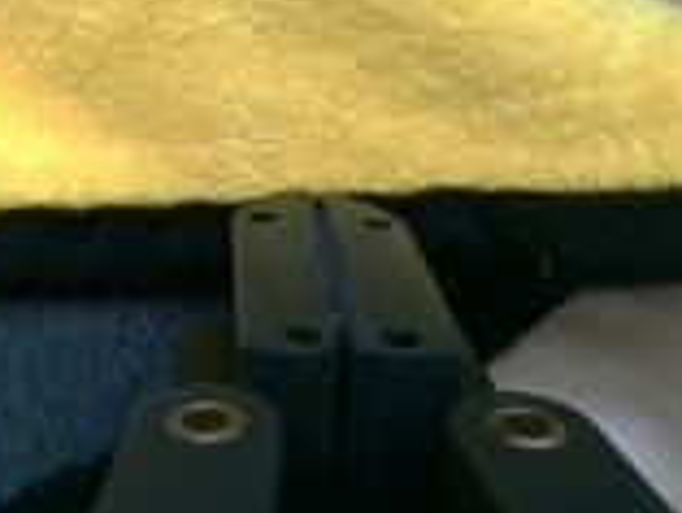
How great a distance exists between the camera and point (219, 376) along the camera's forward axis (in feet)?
0.265

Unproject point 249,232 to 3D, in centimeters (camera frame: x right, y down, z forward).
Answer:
(-0.9, -0.2, 9.5)

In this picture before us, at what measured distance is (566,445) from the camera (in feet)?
0.229

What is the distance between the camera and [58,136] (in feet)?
0.352

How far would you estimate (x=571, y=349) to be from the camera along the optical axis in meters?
0.109

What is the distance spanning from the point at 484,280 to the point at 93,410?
0.146 feet

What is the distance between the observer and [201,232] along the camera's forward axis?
103 mm

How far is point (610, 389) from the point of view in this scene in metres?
0.119

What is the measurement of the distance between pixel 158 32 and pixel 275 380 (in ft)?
0.174

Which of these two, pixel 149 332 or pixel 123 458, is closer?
pixel 123 458

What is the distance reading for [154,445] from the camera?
6.5cm

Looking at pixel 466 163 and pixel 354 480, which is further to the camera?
pixel 466 163

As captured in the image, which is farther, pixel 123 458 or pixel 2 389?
pixel 2 389

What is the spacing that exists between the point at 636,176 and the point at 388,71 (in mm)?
32

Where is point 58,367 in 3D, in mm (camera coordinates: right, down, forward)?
(-29, 11, 93)

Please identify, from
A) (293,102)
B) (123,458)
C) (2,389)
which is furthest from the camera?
(293,102)

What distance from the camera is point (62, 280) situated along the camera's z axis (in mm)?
97

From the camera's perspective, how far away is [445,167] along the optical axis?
115 millimetres

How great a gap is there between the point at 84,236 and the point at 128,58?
0.079 ft

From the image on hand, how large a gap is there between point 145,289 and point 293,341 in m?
0.027

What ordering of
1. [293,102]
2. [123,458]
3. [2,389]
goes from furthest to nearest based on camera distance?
[293,102] > [2,389] > [123,458]

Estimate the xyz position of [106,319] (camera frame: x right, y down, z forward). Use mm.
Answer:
(-25, 7, 97)
